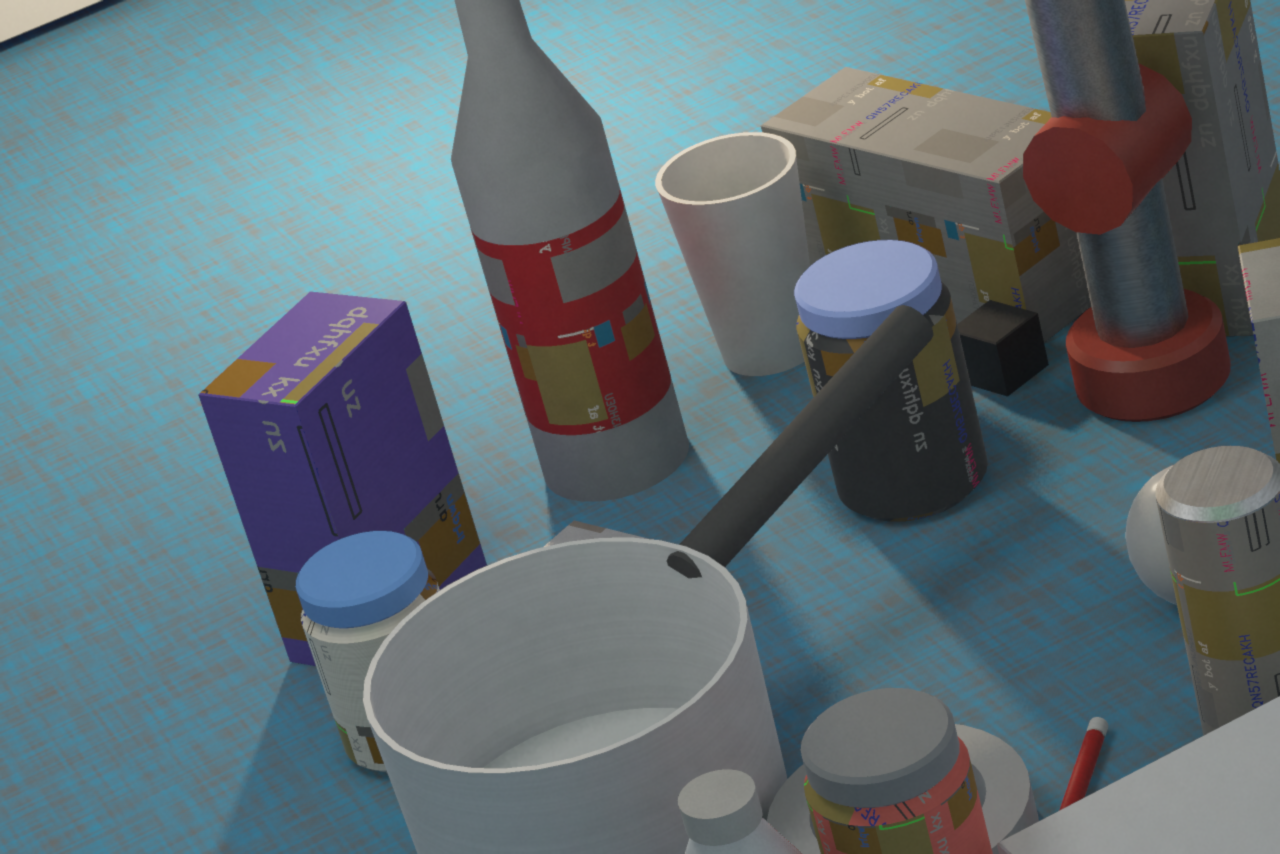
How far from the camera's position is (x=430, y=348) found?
2.14 metres

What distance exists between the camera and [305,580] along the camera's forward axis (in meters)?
1.77

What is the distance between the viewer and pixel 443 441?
1887 millimetres

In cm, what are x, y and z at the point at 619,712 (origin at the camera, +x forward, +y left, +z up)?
(179.0, 0.9, -13.1)

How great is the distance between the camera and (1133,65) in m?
1.83

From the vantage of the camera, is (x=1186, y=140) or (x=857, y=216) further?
(x=857, y=216)

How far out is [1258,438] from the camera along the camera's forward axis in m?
1.87

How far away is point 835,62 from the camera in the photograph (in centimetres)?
231.8

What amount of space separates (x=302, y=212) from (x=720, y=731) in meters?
0.76

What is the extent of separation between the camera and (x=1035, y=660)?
1.75 meters

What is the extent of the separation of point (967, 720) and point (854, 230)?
1.274ft

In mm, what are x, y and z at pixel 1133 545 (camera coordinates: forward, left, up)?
(1738, -219, -53)

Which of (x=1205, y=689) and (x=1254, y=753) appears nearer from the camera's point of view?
(x=1254, y=753)

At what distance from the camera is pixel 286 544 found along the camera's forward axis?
1849 millimetres

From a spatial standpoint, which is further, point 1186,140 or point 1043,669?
point 1186,140

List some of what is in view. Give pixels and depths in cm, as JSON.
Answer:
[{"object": "box", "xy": [933, 189], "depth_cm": 197.3}, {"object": "can", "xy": [1226, 575], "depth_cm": 159.4}]

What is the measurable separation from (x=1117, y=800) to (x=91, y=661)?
0.62 meters

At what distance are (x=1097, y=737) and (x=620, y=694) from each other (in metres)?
0.23
